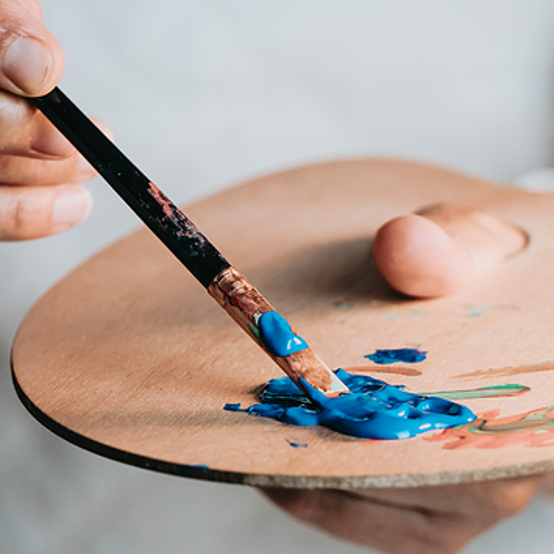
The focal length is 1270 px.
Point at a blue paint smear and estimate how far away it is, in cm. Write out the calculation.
Location: (359, 409)
Edge pixels: (225, 406), (475, 415)
Span in pixels = √((475 − 225)² + (415 − 406)²) = 250 px
Real span ≈ 6.7 cm
Depth = focal length × real span / span in pixels = 1270 × 6.7 / 250 = 34.0 cm
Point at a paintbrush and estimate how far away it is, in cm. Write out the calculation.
Location: (191, 247)
Edge pixels: (47, 94), (331, 394)
Span in pixels = √((331 − 47)² + (394 − 94)²) = 413 px
Real span ≈ 12.0 cm
Depth = focal length × real span / span in pixels = 1270 × 12.0 / 413 = 36.9 cm
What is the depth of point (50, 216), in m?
0.42
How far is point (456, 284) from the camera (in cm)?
41.4
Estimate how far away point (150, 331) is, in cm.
40.2
